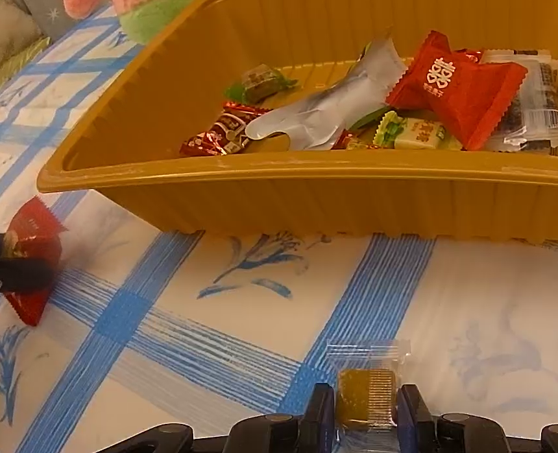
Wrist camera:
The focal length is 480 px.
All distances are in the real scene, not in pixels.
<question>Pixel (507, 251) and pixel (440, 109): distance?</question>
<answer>7.8 centimeters</answer>
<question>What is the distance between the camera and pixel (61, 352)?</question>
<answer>23.4 centimeters</answer>
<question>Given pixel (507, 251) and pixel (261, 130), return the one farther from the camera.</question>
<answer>pixel (261, 130)</answer>
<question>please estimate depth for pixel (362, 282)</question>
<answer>20.5 centimeters</answer>
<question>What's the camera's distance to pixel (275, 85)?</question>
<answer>31.5 centimeters</answer>
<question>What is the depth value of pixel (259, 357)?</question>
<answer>19.7 centimeters</answer>
